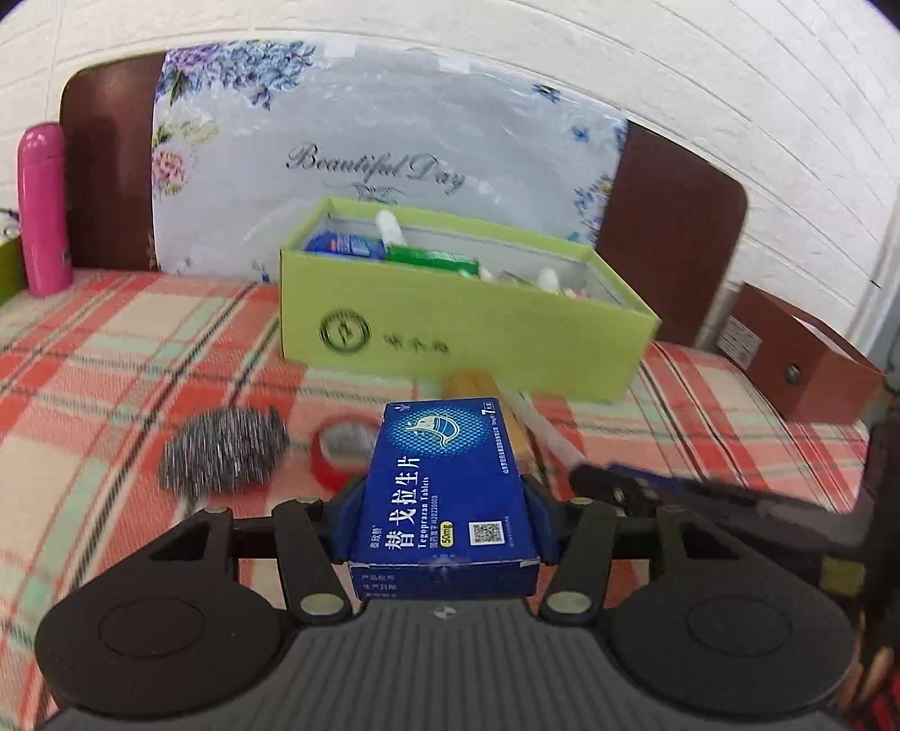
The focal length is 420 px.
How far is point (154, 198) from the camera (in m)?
0.336
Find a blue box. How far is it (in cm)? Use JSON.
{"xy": [445, 526], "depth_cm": 12.4}
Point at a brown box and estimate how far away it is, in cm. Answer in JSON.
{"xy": [792, 346], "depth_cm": 38.5}
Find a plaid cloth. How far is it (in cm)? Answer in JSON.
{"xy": [107, 364], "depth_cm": 24.5}
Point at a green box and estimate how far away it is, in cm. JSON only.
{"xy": [364, 315], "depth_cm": 27.7}
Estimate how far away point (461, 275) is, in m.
0.267
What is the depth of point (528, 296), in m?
0.275
